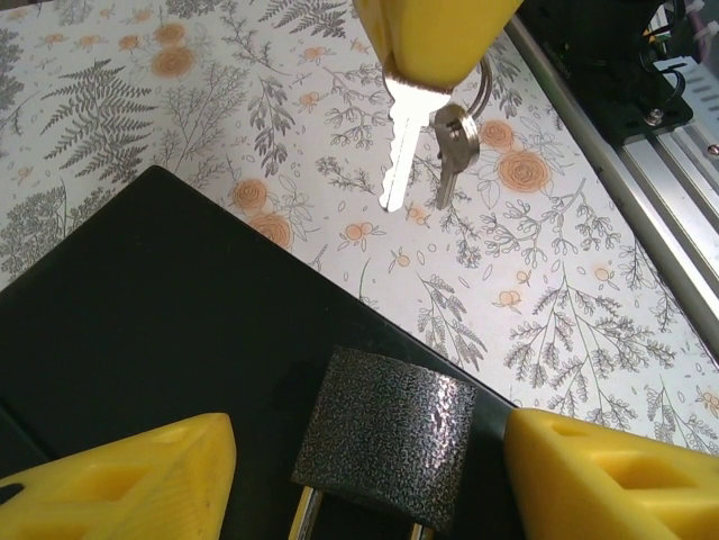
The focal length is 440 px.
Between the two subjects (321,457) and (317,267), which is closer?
(321,457)

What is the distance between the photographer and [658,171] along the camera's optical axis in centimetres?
33.2

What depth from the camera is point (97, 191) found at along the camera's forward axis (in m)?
0.345

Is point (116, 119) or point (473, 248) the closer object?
point (473, 248)

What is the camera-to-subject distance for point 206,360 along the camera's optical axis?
113 mm

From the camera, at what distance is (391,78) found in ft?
0.310

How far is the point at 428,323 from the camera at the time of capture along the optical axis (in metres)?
0.288

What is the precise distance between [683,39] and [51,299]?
1.672 feet

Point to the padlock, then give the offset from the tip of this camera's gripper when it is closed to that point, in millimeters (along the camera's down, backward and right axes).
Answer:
(388, 444), offset (-3, 14, 3)

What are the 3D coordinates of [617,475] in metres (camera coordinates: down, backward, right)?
(0.034, -0.072, 0.042)

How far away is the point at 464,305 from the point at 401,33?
225 mm

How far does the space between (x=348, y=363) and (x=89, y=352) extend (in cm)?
7.3

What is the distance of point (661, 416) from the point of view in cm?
25.8

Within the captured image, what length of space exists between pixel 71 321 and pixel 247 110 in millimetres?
299

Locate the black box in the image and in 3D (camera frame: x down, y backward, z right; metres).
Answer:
(170,316), at (0.013, -0.119, -0.053)

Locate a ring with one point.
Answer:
(483, 84)

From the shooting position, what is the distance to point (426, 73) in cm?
9.3

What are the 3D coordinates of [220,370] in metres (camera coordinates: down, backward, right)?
(0.025, -0.111, -0.036)

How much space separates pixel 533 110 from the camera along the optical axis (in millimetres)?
362

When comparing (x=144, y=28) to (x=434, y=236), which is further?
(x=144, y=28)
